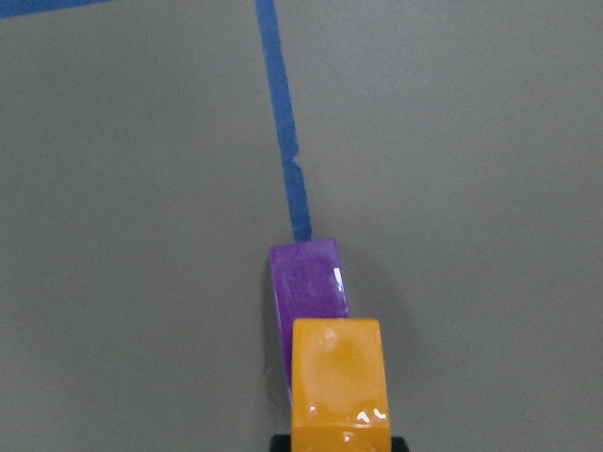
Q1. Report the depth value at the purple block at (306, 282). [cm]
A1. 19 cm

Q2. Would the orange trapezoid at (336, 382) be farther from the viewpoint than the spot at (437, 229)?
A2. no

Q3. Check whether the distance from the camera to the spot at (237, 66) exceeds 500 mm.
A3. no

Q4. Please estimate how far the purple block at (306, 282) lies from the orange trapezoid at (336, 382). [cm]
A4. 5 cm

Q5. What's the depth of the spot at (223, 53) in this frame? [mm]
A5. 225 mm

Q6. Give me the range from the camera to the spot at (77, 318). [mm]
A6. 214 mm

